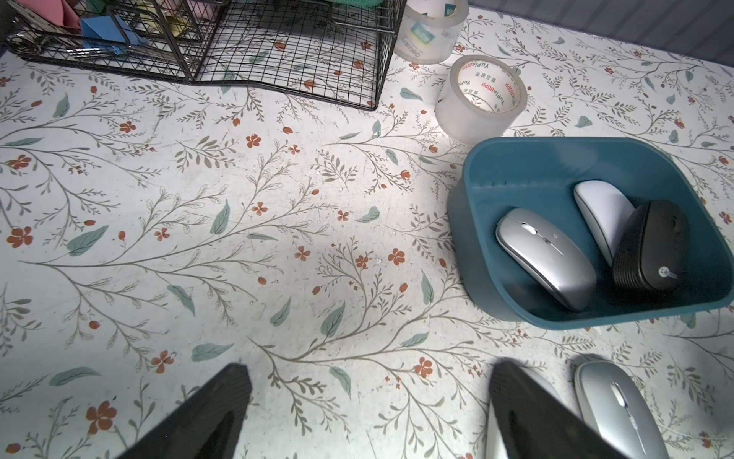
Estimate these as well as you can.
Compute the lateral displacement of the white mouse at (605, 206) from the center of the fingertips. 10.5 inches to the right
The tape roll at (483, 98): lateral and vertical shift needed to align the TCP? 6.3 inches to the right / 3.1 inches up
What's the approach-axis offset to the white mouse at (605, 206) from the fingertips? 8.0 inches
What's the approach distance from the fingertips to the tape roll at (483, 98)? 12.9 inches
